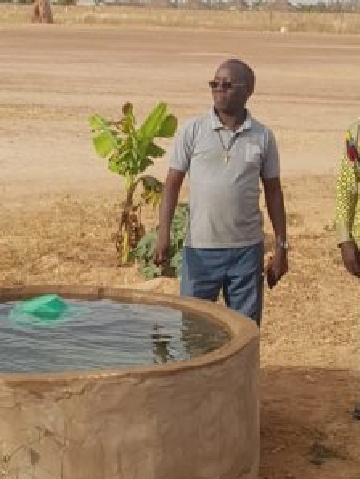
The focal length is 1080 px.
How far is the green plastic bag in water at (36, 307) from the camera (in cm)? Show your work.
Edges: (11, 310), (68, 306)
Real size ≈ 27.9 cm
Apparent size = √((68 − 11)² + (310 − 306)²) = 57 px
Distance from the camera = focal length × real size ÷ apparent size = 1080 × 27.9 ÷ 57 = 528.6 cm
